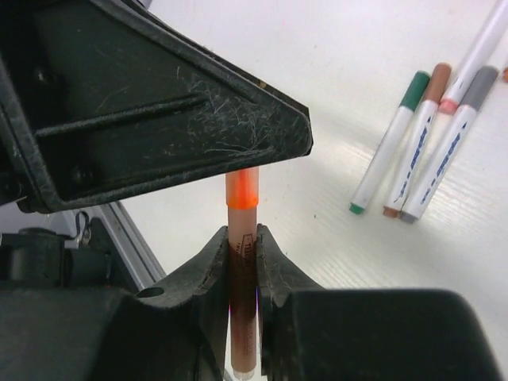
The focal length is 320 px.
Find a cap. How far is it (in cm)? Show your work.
Location: (486, 77)
Endpoints: (470, 106), (491, 67)
Apparent span = sqrt((491 - 470)**2 + (106 - 67)**2) = 44 px
Actual span ~ 2.9 cm
Depth = focal length * actual span / apparent span = 320 * 2.9 / 44 = 21.1 cm
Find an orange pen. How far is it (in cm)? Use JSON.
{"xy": [242, 182], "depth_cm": 11.6}
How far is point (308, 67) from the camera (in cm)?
31.7
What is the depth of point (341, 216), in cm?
26.8
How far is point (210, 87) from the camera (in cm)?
9.4
